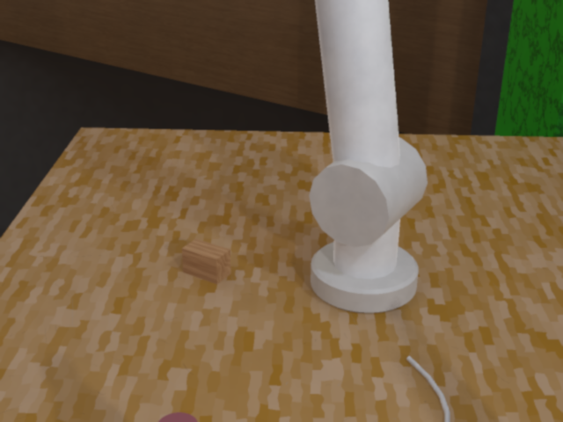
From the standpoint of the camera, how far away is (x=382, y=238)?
966 millimetres

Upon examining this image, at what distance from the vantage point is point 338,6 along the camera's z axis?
2.816 ft

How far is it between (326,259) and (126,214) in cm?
35.8

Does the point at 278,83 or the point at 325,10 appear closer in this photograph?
the point at 325,10

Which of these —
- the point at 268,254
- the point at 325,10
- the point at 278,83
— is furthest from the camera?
the point at 278,83

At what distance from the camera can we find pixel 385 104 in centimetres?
90.3

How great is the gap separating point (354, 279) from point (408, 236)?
203 millimetres

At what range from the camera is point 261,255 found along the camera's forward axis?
110.8cm

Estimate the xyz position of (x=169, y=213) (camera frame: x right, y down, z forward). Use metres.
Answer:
(-0.175, 0.003, 1.222)

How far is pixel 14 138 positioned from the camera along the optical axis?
3.40 meters

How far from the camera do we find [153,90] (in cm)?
400.9

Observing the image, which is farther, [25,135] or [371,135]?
[25,135]

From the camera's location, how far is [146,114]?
12.081ft

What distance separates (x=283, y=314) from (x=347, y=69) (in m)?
0.31

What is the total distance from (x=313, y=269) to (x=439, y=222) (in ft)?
0.92

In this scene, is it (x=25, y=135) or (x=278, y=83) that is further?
(x=278, y=83)

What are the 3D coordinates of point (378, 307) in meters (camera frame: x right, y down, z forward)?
(0.121, 0.120, 0.974)

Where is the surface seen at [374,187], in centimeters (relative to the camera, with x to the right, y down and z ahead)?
(10.7, -2.7, 90.2)

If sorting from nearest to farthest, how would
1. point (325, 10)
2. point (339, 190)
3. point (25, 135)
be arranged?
point (325, 10)
point (339, 190)
point (25, 135)

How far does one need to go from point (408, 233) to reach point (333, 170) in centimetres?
28.9

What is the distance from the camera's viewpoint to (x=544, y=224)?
1.20 m

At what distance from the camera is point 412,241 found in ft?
3.77

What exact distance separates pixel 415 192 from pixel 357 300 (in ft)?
0.50
